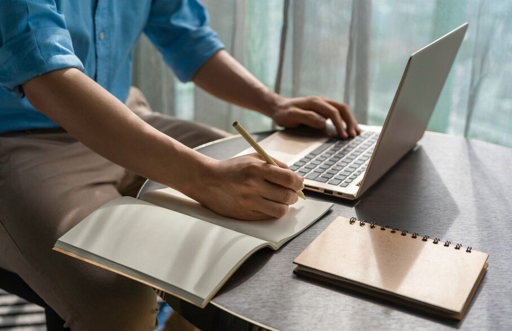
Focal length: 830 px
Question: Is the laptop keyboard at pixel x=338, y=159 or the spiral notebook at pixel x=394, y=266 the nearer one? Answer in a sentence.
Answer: Looking at the laptop keyboard at pixel x=338, y=159 and the spiral notebook at pixel x=394, y=266, what sits nearer the lens is the spiral notebook.

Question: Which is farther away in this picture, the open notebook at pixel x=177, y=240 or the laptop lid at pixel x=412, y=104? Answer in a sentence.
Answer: Of the open notebook at pixel x=177, y=240 and the laptop lid at pixel x=412, y=104, the more distant from the viewpoint is the laptop lid.

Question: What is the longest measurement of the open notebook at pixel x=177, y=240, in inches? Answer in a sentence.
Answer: The maximum extent of the open notebook at pixel x=177, y=240 is roughly 10.8 in.

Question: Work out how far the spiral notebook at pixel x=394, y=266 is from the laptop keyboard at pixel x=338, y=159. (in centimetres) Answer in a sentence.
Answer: The spiral notebook at pixel x=394, y=266 and the laptop keyboard at pixel x=338, y=159 are 26.9 cm apart.

